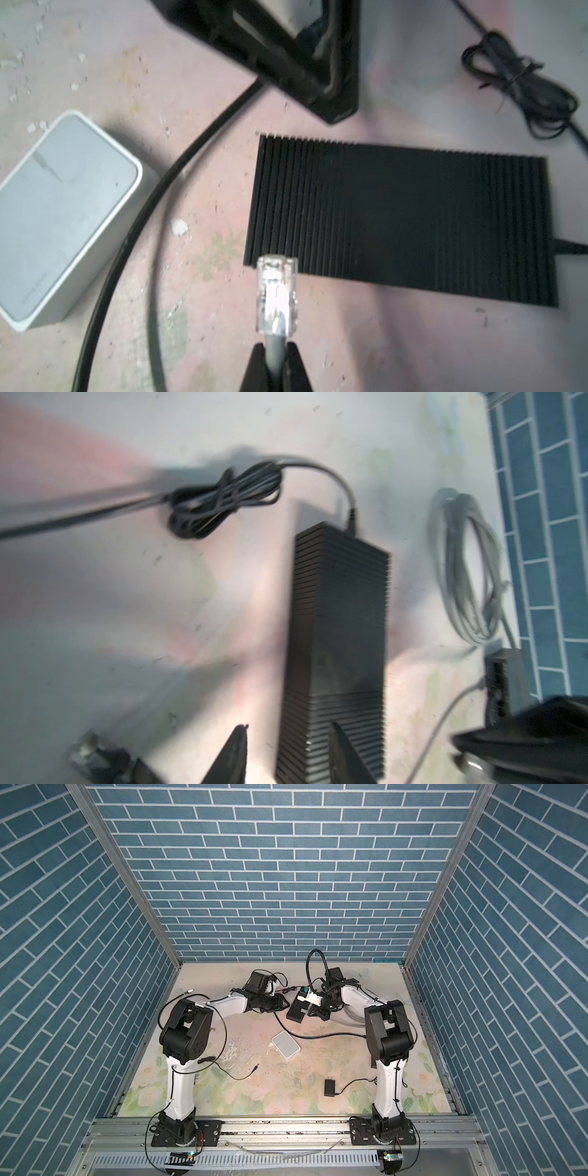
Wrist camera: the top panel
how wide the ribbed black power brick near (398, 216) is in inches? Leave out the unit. 3.0
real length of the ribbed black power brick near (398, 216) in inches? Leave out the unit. 6.6
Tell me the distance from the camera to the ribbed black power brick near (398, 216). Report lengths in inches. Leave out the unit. 6.0
